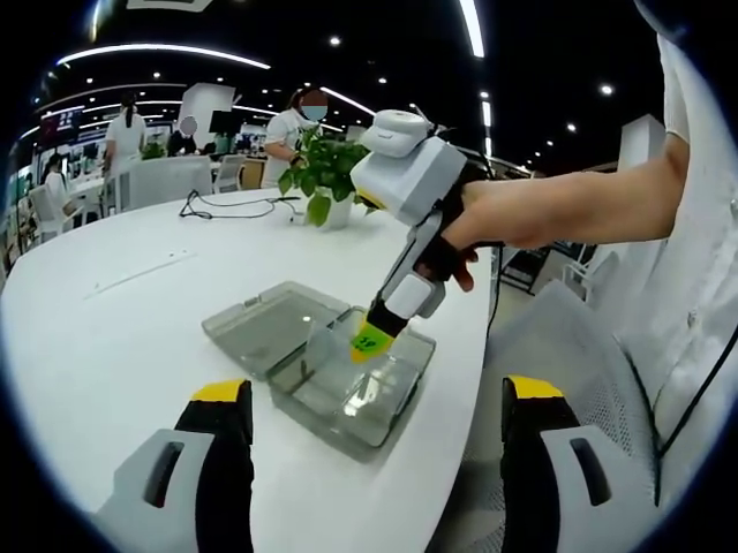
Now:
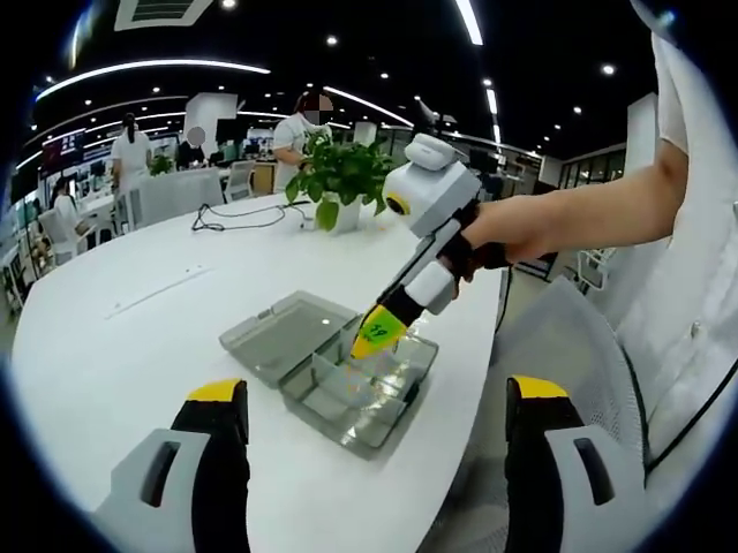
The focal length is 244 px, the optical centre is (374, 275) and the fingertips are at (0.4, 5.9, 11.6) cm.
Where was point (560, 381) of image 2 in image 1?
[555, 383]
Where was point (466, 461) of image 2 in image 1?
[464, 465]
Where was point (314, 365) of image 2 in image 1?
[304, 358]
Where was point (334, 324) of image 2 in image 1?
[326, 316]
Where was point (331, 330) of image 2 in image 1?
[323, 321]
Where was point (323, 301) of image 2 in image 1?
[314, 292]
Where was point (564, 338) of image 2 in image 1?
[559, 339]
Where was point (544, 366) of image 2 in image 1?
[539, 369]
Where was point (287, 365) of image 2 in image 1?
[275, 356]
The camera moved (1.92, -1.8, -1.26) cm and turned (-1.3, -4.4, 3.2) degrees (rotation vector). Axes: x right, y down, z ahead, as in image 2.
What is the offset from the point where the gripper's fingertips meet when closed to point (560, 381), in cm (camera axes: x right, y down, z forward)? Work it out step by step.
In image 1: (555, 383)
Lens distortion: too large to triangulate
Depth ≈ 19.2 cm
Right of the camera ≈ 20.8 cm
Down from the camera ≈ 11.9 cm
Offset = (right, down, depth) - fingertips = (20.8, 11.9, 19.2) - (0.4, 5.9, 11.6) = (20.4, 6.0, 7.6) cm
Between the fingers? no
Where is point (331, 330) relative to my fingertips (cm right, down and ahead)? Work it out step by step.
In image 1: (323, 321)
Lens distortion: small
With the camera's turn undone = (323, 321) rotated by (1.3, 4.4, -3.2) degrees = (345, 317)
Disparity in x = 345 - 331 = 14 px
Pixels from centre = 345 - 374 = -29 px
Depth = (focal length * move right - pixels from centre * move ahead) / disparity = (244 * 1.92 - (-29) * (-1.26)) / 14 = (468.48 - 36.54) / 14 = 431.94 / 14 = 30.9 cm
Right of the camera ≈ -5.6 cm
Down from the camera ≈ 7.2 cm
Offset = (right, down, depth) - fingertips = (-5.6, 7.2, 30.9) - (0.4, 5.9, 11.6) = (-6.0, 1.3, 19.3) cm
Between the fingers? no
